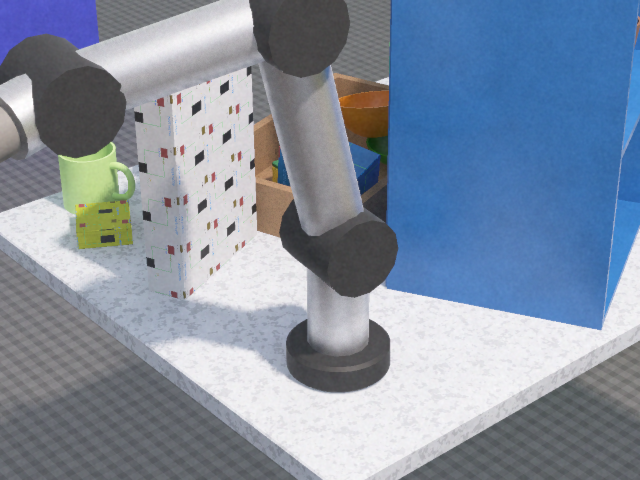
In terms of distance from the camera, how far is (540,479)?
2645 millimetres

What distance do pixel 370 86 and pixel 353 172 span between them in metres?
0.70

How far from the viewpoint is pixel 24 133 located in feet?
4.15

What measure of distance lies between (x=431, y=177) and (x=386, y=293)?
0.579 ft

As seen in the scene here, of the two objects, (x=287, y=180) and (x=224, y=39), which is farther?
(x=287, y=180)

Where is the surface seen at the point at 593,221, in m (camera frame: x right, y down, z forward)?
(0.318, -0.022, 1.587)

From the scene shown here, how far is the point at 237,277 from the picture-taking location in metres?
1.77

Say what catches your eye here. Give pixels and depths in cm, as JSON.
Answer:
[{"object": "box", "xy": [103, 224], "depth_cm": 183.8}]

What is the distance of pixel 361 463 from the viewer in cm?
143.6

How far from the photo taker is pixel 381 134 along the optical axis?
2017 millimetres

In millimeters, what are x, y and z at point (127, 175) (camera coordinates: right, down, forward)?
(-267, -89, 1888)

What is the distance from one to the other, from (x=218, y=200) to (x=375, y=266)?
32.4 centimetres

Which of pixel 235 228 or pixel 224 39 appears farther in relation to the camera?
pixel 235 228

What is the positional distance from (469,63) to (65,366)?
1.68 meters

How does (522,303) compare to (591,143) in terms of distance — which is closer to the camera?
(591,143)

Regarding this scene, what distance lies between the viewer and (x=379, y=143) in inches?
81.42

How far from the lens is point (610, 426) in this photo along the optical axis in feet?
9.15

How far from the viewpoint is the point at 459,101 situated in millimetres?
1578
